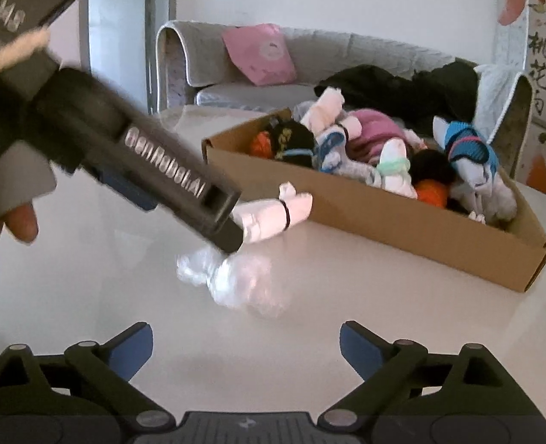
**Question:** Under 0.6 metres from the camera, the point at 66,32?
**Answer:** no

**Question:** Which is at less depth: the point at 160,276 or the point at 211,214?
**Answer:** the point at 211,214

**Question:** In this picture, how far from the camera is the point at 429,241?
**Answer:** 0.227 metres

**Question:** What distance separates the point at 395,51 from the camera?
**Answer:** 1.410 metres

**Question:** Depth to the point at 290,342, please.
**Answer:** 0.161 metres

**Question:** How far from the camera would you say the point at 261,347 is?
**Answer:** 0.156 metres

